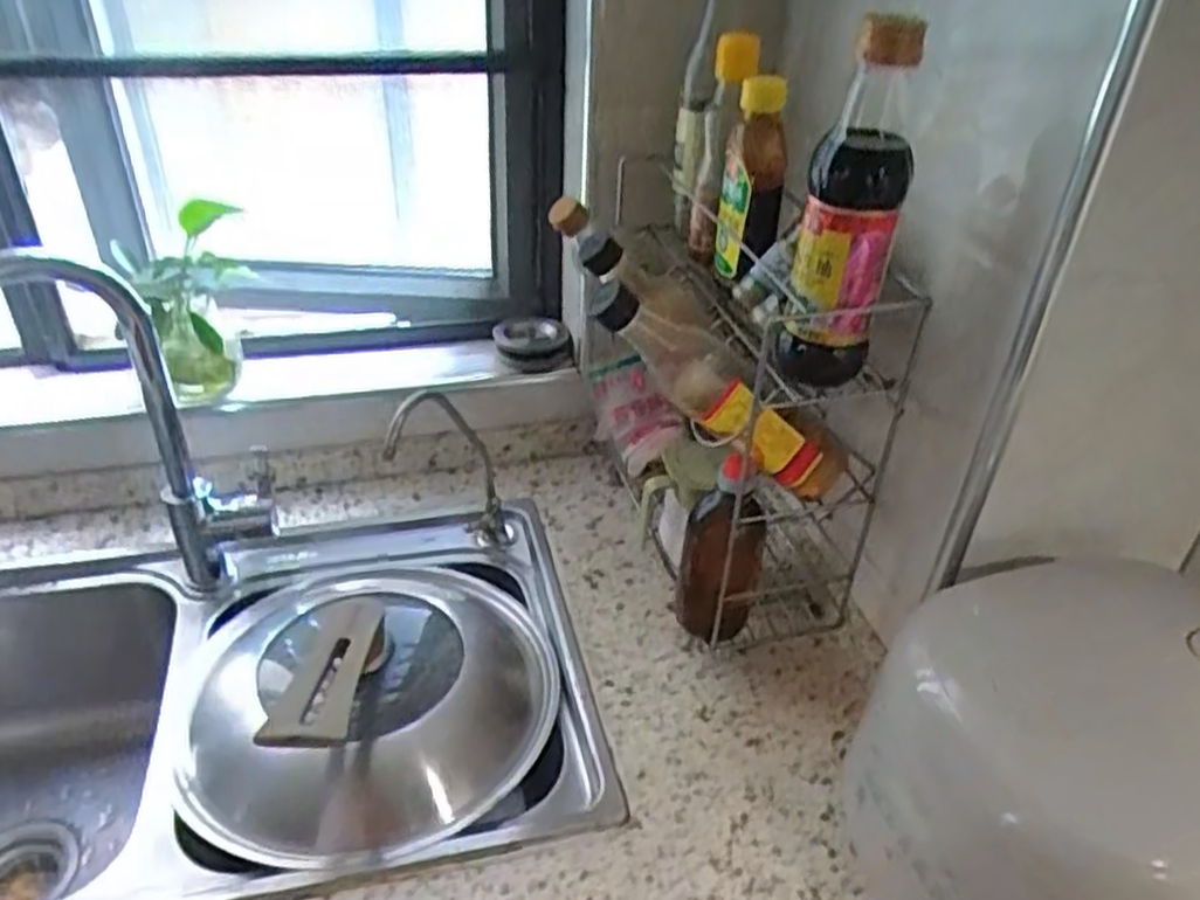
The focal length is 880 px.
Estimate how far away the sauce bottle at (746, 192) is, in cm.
71.8
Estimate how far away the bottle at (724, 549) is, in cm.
73.7
